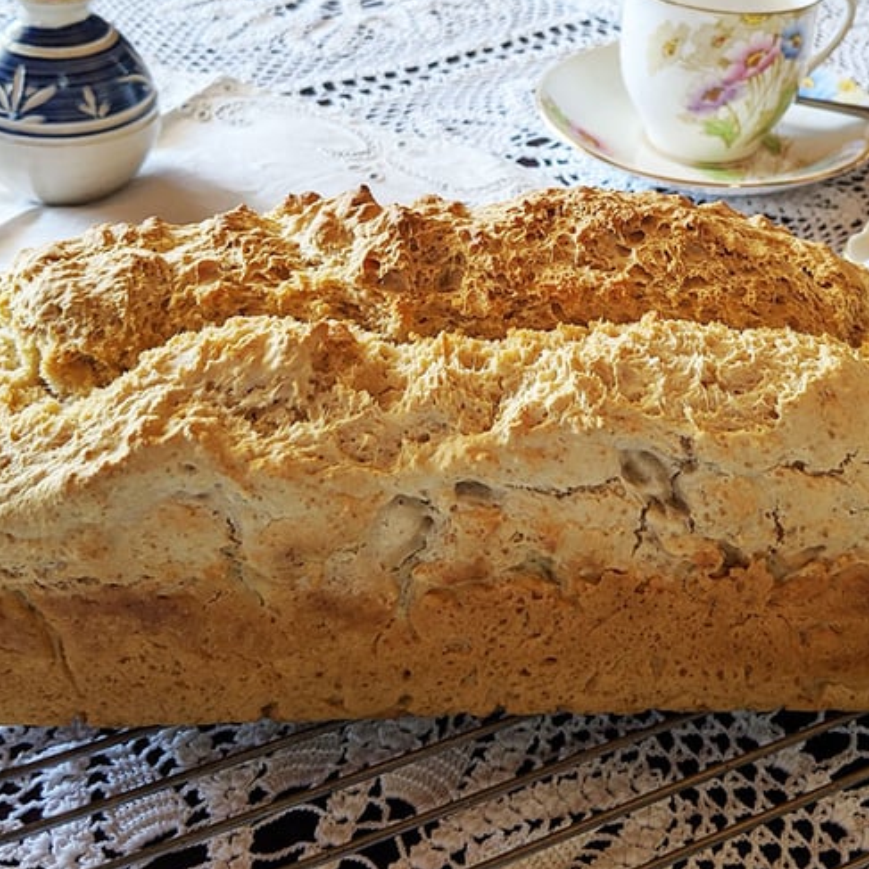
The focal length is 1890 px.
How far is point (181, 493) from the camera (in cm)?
45.7
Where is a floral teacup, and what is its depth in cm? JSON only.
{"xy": [720, 45], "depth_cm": 68.8}
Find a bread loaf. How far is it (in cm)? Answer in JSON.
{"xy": [430, 475], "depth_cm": 45.9}
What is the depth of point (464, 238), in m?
0.521
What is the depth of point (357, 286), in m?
0.506
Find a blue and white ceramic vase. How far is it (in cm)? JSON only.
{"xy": [61, 100], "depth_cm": 65.4}
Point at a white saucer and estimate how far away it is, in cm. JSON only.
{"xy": [625, 147], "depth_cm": 72.2}
